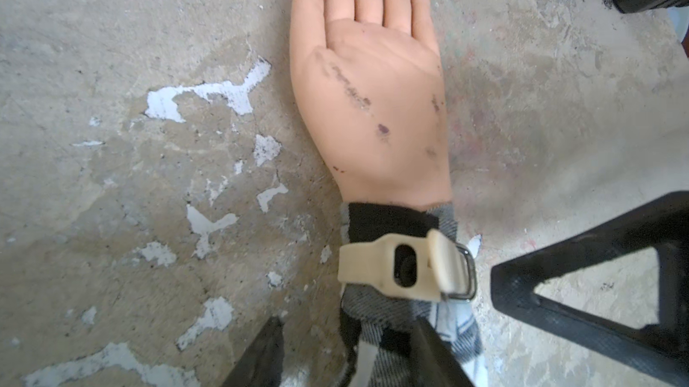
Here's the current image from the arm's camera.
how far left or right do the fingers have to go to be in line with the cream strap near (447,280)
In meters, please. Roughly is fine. Estimate: 0.03 meters right.
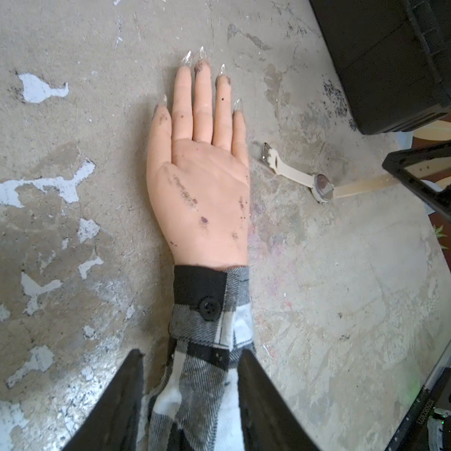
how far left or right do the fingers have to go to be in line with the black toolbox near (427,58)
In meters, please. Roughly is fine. Estimate: 0.27 meters right.
